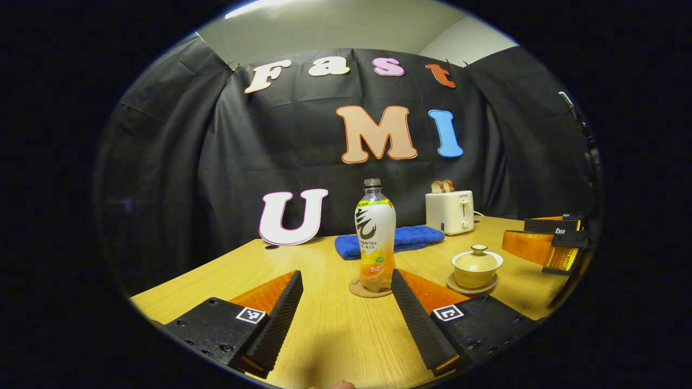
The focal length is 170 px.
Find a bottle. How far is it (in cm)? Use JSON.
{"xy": [376, 215], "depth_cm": 23.0}
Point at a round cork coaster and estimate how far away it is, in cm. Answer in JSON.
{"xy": [357, 288], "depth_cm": 26.2}
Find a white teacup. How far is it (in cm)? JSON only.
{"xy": [477, 263], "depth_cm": 17.9}
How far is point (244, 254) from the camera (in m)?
0.462
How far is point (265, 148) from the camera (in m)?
0.710
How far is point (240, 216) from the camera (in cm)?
68.9
